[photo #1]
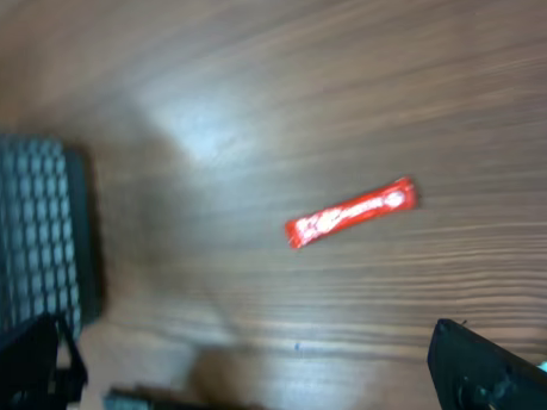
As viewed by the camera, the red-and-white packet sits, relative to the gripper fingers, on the right.
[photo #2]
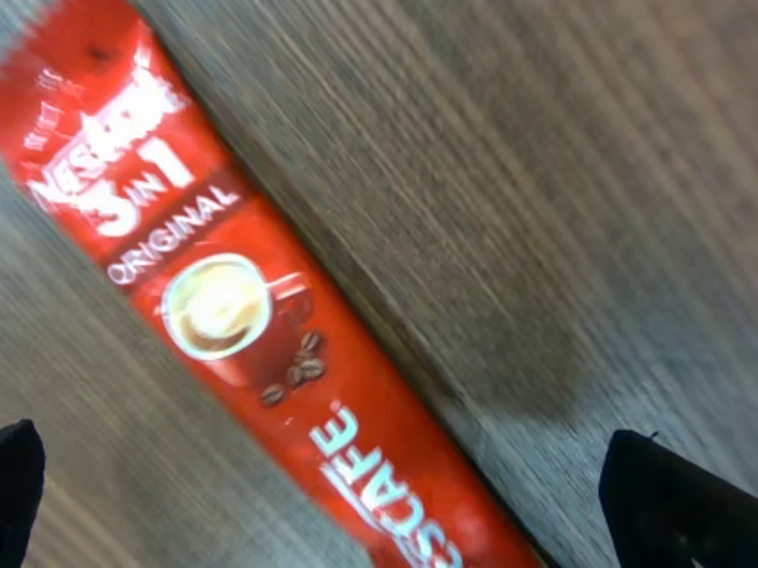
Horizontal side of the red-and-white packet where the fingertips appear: right
